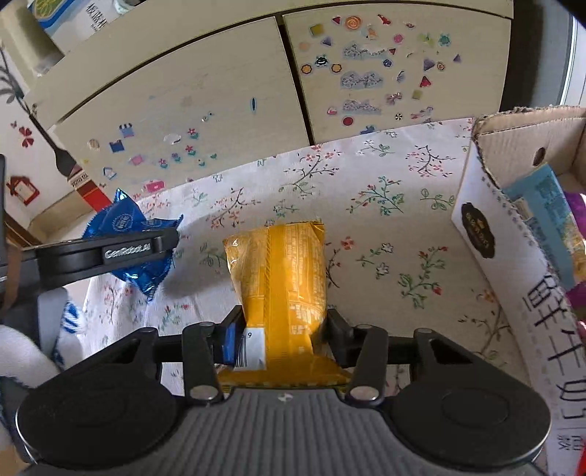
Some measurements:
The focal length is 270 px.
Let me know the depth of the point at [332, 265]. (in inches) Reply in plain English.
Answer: In camera coordinates, the point at [332, 265] has a depth of 7.5 in.
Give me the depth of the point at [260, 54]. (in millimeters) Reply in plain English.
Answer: The depth of the point at [260, 54] is 193 mm.
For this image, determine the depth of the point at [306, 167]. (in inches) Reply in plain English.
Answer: The camera is separated from the point at [306, 167] by 10.4 in.
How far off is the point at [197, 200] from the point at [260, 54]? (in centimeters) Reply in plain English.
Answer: The 3D distance between the point at [260, 54] and the point at [197, 200] comes to 16.4 cm.
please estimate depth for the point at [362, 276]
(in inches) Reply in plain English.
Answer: Along the camera's viewing axis, the point at [362, 276] is 7.1 in out.
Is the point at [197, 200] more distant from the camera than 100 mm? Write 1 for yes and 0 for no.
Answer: 1
